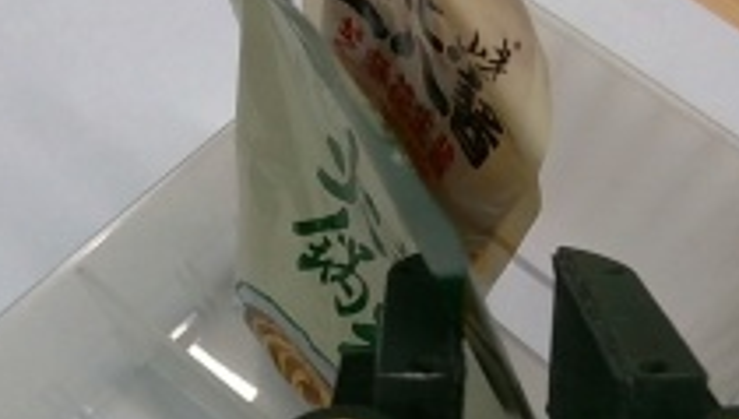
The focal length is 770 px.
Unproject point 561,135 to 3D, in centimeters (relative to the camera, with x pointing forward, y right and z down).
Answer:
(21.7, 5.5, -2.1)

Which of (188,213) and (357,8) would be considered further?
(188,213)

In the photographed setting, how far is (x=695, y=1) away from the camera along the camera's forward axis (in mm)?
355

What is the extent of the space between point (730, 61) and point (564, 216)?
0.133 m

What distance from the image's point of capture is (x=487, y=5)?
0.397 ft

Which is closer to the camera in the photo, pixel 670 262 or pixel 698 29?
pixel 670 262

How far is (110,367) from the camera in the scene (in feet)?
0.770

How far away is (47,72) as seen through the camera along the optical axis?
0.290m

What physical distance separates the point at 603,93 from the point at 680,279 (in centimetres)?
6.3

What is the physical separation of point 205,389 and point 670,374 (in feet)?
0.603

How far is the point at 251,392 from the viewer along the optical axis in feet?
0.767

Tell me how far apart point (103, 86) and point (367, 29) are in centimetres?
14.5

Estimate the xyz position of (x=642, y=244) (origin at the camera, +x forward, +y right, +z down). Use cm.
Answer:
(22.2, 8.2, 1.0)

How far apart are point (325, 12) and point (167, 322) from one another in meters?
0.112

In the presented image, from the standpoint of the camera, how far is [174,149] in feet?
0.905

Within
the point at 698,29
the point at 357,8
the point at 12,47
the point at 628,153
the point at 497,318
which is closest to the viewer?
the point at 357,8

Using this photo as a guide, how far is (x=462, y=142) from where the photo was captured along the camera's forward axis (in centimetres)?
16.1

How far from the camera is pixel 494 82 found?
12.5 centimetres

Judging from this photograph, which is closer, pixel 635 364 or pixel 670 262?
pixel 635 364

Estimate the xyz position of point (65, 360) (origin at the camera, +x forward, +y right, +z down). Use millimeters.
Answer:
(227, -87, 44)

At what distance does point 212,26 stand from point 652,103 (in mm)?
180

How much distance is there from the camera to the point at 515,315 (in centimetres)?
25.0

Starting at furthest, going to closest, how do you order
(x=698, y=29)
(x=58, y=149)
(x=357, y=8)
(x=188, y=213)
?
(x=698, y=29) > (x=58, y=149) > (x=188, y=213) > (x=357, y=8)
